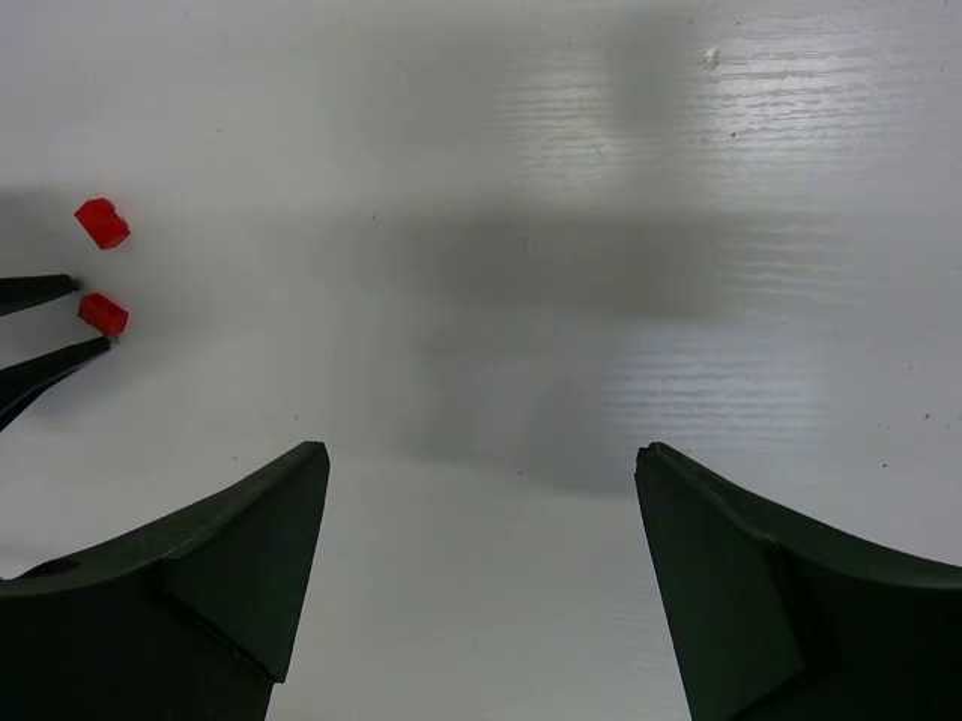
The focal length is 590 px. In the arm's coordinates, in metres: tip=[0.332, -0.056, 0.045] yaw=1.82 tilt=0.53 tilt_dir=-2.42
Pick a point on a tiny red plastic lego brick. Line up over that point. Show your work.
Tiny red plastic lego brick: at (98, 311)
Spot straight below the gripper: (527, 365)
Gap right in the image: about -0.173 m
Gap up in the image: about 0.009 m
Image right, in the arm's axes = (cos(yaw), sin(yaw)) = (cos(1.82), sin(1.82)) = (-0.247, 0.969)
Image up, in the arm's axes = (-sin(yaw), cos(yaw)) = (-0.969, -0.247)
Move = gap right * image right + gap up * image up = -0.173 * (-0.247, 0.969) + 0.009 * (-0.969, -0.247) = (0.034, -0.170) m
New position = tip + move = (0.332, -0.056) + (0.034, -0.170) = (0.366, -0.226) m
Distance to move = sqrt(0.034^2 + (-0.170)^2) = 0.173 m
Lined up already (within 0.02 m)? 0.173 >= 0.02, so no
